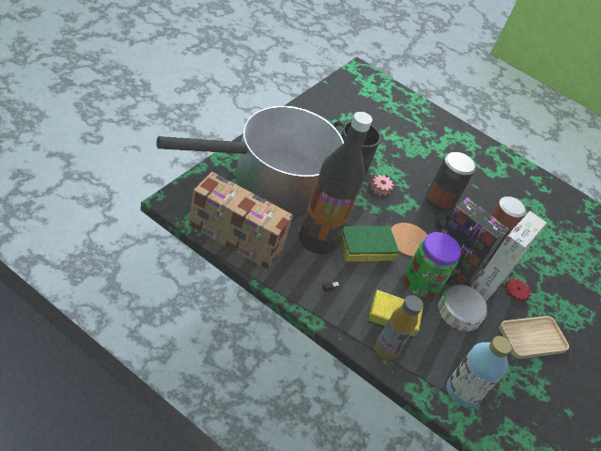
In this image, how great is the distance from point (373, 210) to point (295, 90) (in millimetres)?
1395

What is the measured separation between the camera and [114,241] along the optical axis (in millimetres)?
1963

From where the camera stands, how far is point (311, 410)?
1.744 m

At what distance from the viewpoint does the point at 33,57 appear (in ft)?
7.988

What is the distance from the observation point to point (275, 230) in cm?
113.9

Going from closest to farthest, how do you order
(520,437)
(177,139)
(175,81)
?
(520,437) < (177,139) < (175,81)

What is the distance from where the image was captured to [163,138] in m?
1.158

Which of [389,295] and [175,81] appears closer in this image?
[389,295]

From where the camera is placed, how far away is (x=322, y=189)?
1149 millimetres

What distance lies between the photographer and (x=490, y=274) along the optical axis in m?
1.228

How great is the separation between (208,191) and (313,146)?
0.313m

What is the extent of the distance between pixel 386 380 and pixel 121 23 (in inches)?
82.84

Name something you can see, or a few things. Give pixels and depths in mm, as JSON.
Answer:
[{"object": "bottle", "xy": [335, 190], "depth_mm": 1132}, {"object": "tray", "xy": [533, 336], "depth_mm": 1233}]

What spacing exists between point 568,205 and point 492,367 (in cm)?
65.0

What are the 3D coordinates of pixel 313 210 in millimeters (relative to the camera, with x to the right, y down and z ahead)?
(23, -26, 1194)

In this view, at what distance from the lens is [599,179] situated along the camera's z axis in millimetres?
2715

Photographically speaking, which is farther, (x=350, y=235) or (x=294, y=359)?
(x=294, y=359)

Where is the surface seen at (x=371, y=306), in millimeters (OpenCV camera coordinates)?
(126, 145, 1185)
